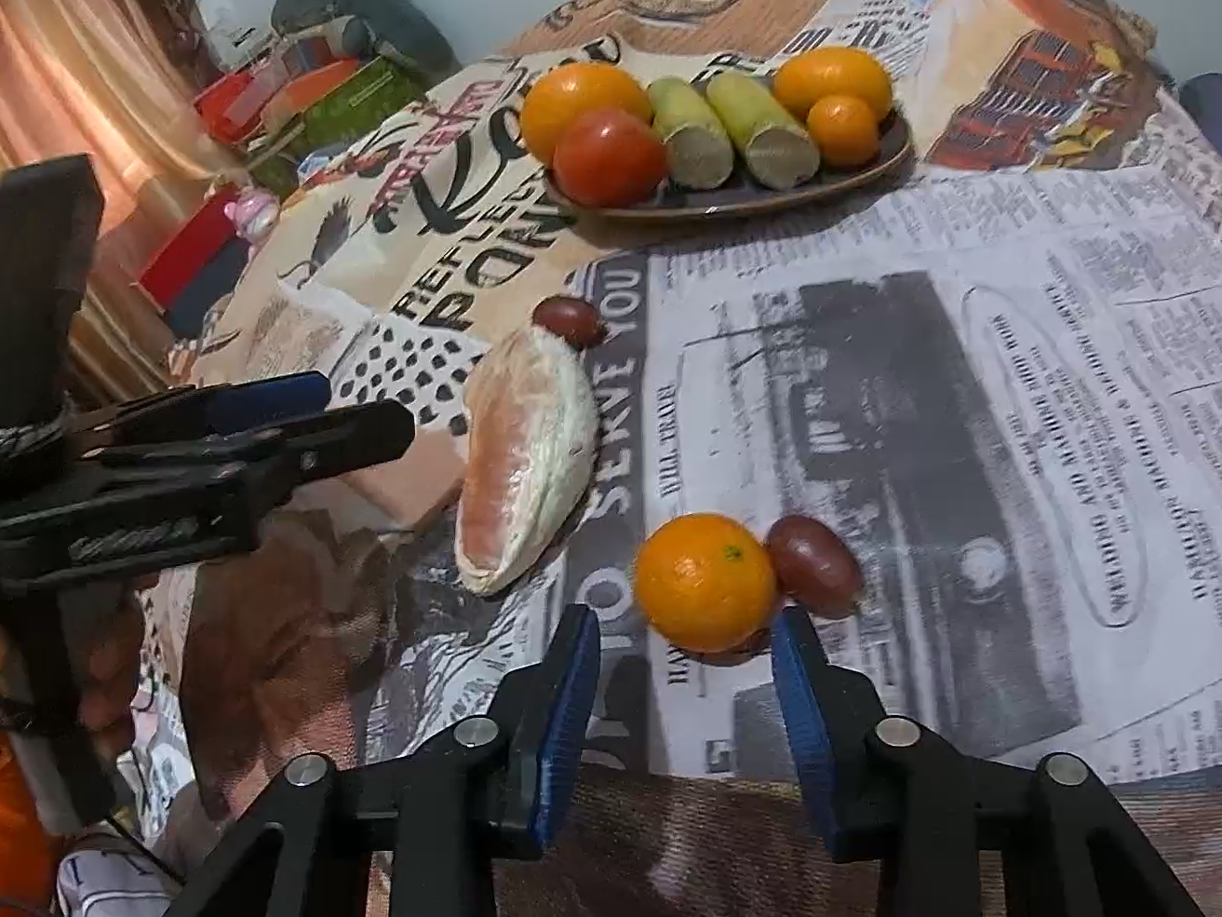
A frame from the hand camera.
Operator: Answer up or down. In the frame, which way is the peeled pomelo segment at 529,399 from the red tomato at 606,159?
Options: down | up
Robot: down
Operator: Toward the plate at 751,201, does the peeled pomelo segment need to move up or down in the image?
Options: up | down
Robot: up
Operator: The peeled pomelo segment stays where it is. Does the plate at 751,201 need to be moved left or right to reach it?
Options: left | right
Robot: left
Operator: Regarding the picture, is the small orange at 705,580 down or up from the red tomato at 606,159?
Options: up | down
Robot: down
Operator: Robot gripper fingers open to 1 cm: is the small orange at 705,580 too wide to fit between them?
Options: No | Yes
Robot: Yes
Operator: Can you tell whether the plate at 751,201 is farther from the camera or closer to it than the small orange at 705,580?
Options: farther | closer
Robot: farther
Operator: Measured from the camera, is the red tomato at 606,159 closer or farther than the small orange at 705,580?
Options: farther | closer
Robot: farther
